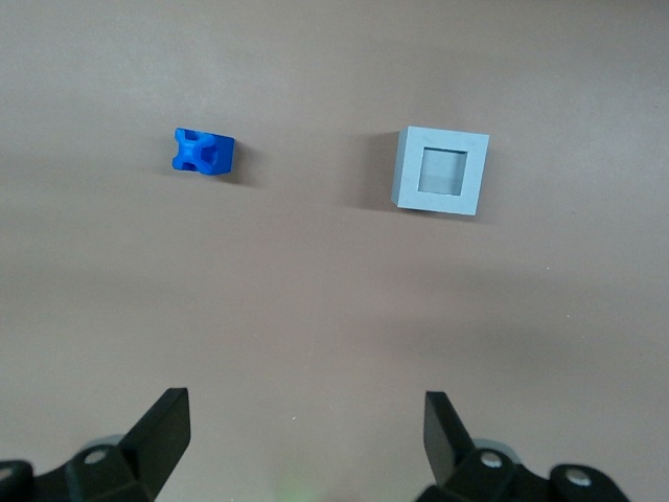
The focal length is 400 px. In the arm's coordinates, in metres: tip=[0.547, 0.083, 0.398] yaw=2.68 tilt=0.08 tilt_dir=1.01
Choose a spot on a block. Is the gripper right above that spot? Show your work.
Block: pixel (440, 162)
Where the gripper would land: (335, 229)
Error right in the image ≈ 0.122 m
Error up in the image ≈ 0.087 m
Image right, in the arm's axes = (cos(yaw), sin(yaw)) = (cos(2.68), sin(2.68)) = (-0.895, 0.445)
Image up, in the arm's axes = (-sin(yaw), cos(yaw)) = (-0.445, -0.895)
Move = error right × image right + error up × image up = 0.122 × (-0.895, 0.445) + 0.087 × (-0.445, -0.895) = (-0.148, -0.024) m
Goal = tip + move = (0.547, 0.083) + (-0.148, -0.024) = (0.399, 0.059) m
Distance to move = √((-0.148)² + (-0.024)²) = 0.150 m
Lined up (within 0.02 m)? 0.150 ≥ 0.02, so no
